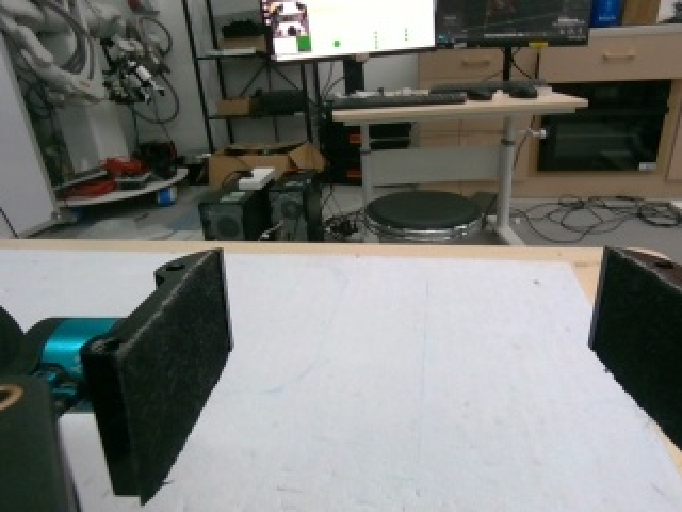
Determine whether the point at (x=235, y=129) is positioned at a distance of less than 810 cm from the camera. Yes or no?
yes
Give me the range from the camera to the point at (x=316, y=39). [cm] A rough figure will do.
Depth: 167 cm.
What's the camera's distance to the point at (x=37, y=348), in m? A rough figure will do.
Looks like 0.07 m.
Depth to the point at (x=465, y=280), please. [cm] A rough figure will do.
Its depth is about 39 cm.
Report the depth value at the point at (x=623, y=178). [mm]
Its depth is about 2376 mm.
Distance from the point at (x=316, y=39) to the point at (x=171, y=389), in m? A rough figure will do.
Just about 1.78 m.
